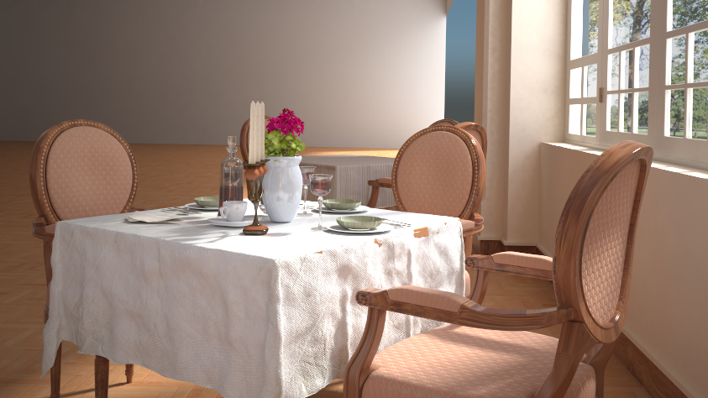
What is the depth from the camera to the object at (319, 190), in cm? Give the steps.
Edge pixels: (320, 173), (320, 229)
Real span across the view ≈ 13.9 cm
Apparent span = 229 - 173 = 56 px
Focal length ≈ 740 px
Depth = focal length × real span / apparent span = 740 × 13.9 / 56 = 183.7 cm
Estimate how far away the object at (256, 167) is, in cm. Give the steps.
Edge pixels: (254, 100), (255, 234)
Real span across the view ≈ 32.4 cm
Apparent span = √((255 - 254)² + (234 - 100)²) = 134 px
Depth = focal length × real span / apparent span = 740 × 32.4 / 134 = 178.9 cm
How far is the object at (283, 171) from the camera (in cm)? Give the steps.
Edge pixels: (286, 108), (280, 222)
Real span across the view ≈ 30.3 cm
Apparent span = √((286 - 280)² + (222 - 108)²) = 114 px
Depth = focal length × real span / apparent span = 740 × 30.3 / 114 = 196.7 cm
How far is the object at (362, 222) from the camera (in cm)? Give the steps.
Edge pixels: (336, 221), (382, 221)
Real span across the view ≈ 11.5 cm
Apparent span = 382 - 336 = 46 px
Depth = focal length × real span / apparent span = 740 × 11.5 / 46 = 185.0 cm
